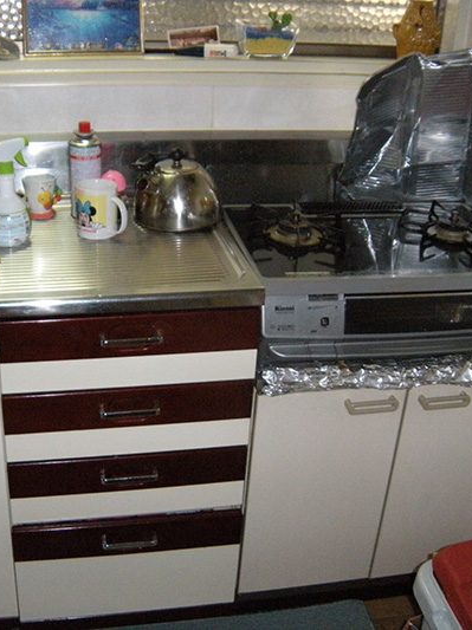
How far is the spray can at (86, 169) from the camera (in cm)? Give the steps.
Edges: (74, 131), (74, 216)
Real size ≈ 17.9 cm
Size in pixels = 216 - 131 = 85 px
Focal length ≈ 850 px
Depth = focal length * real size / size in pixels = 850 * 17.9 / 85 = 179.0 cm
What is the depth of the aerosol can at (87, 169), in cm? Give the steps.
Edges: (87, 121), (73, 217)
Real size ≈ 20.6 cm
Size in pixels = sqrt((87 - 73)^2 + (217 - 121)^2) = 97 px
Depth = focal length * real size / size in pixels = 850 * 20.6 / 97 = 180.5 cm
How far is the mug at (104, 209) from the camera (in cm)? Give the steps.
Edges: (101, 178), (101, 240)
Real size ≈ 12.5 cm
Size in pixels = 240 - 178 = 62 px
Depth = focal length * real size / size in pixels = 850 * 12.5 / 62 = 171.4 cm
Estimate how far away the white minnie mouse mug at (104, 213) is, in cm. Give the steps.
Edges: (100, 178), (100, 240)
Real size ≈ 12.7 cm
Size in pixels = 240 - 178 = 62 px
Depth = focal length * real size / size in pixels = 850 * 12.7 / 62 = 174.1 cm
